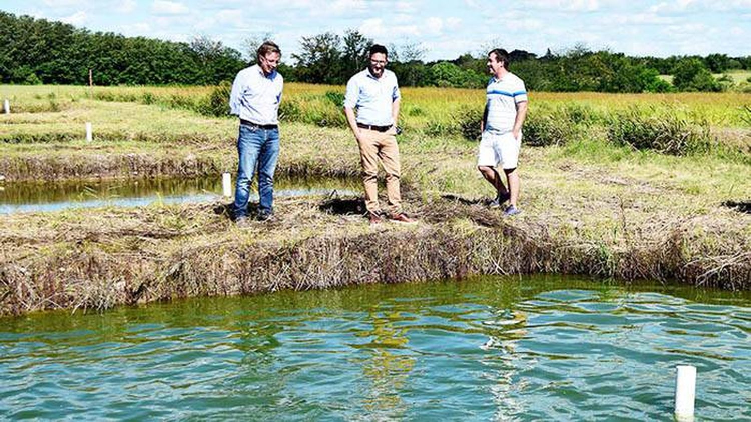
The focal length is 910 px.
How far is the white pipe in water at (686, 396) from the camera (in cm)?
599.2
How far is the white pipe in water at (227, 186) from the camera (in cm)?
1248.4
